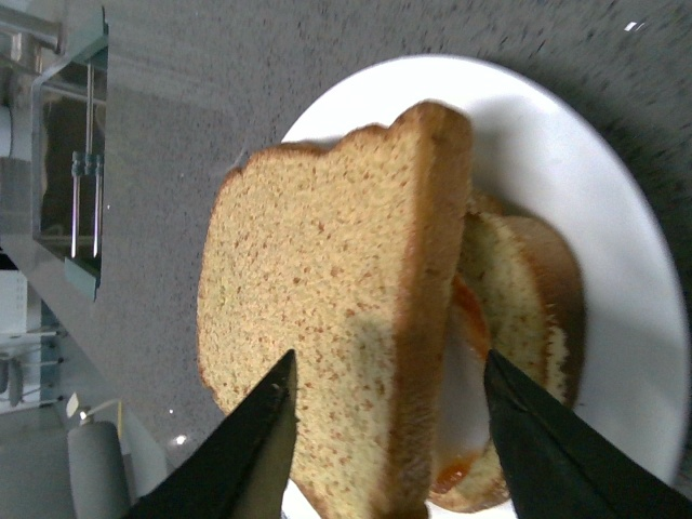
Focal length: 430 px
In camera coordinates, the surface at (650,155) has a depth of 0.122 meters.
Going straight from the surface at (650,155) to the surface at (183,70) covers 0.357 meters.
The distance separating the surface at (222,48) and the surface at (417,474) is roughly 0.313 meters.
Of the surface at (406,250) and the surface at (183,70), the camera is farther from the surface at (183,70).
